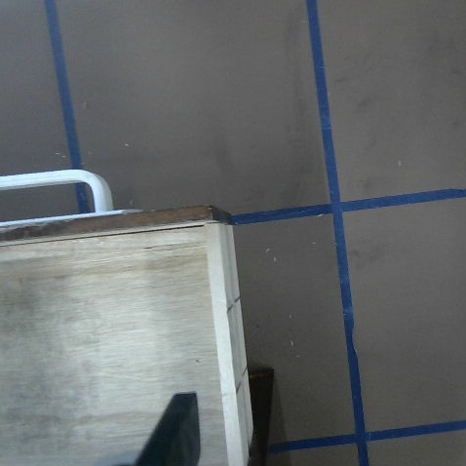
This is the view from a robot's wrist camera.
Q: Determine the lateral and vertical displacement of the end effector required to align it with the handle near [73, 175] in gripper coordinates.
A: left by 16.0 cm and up by 8.2 cm
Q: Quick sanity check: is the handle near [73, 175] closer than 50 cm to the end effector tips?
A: yes
